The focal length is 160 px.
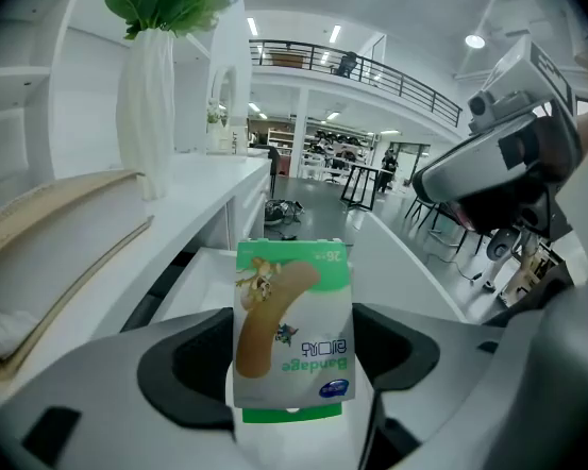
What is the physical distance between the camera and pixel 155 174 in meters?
0.149

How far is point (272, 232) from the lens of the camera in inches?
63.74

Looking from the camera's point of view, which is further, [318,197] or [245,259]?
[318,197]

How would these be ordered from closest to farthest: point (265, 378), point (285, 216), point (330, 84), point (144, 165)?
point (265, 378) → point (144, 165) → point (285, 216) → point (330, 84)

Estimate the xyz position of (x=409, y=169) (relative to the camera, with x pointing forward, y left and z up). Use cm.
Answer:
(408.1, -352.1, 196.0)

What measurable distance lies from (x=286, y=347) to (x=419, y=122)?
599.3 cm

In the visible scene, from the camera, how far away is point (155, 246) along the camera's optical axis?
9.3 centimetres

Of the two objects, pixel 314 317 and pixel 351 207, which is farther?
pixel 351 207

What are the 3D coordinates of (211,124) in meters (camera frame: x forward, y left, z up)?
(1.000, 0.633, 0.848)

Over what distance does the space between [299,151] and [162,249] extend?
4.550 meters

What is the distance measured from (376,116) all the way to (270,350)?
5696 mm

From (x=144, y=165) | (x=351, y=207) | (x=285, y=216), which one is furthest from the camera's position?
(x=351, y=207)

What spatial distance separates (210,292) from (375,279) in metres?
0.296

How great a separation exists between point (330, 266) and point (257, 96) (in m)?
5.368

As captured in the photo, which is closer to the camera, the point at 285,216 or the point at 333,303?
the point at 333,303

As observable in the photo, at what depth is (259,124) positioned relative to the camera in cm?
413.3

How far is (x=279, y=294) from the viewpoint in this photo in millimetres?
87

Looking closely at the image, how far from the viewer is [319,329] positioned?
0.272ft

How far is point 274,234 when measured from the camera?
1580mm

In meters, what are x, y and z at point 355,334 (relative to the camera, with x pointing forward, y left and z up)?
(0.081, -0.036, -0.057)

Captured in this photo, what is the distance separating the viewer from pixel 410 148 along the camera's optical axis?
4051mm

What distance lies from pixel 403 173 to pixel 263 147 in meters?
4.447

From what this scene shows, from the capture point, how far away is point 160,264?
3.53 inches
